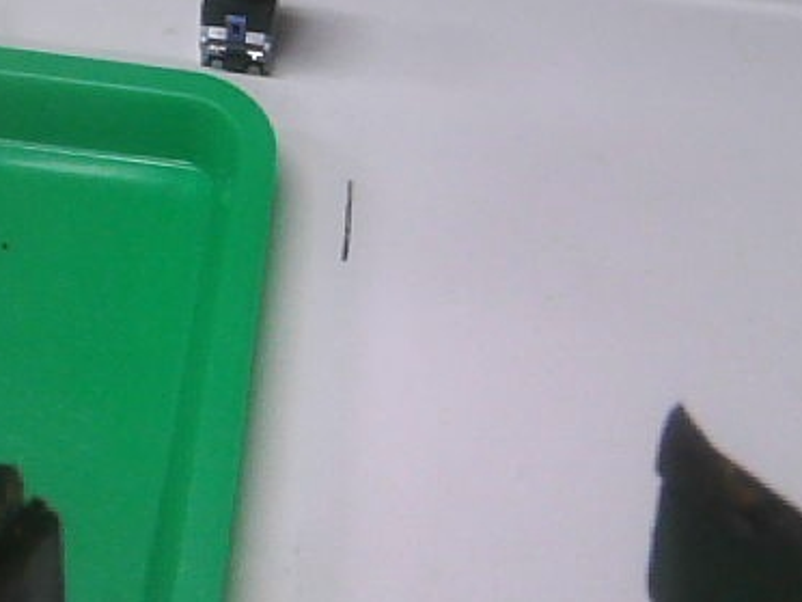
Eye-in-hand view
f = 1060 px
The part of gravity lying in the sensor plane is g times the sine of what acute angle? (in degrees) 32
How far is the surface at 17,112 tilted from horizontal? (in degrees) 73
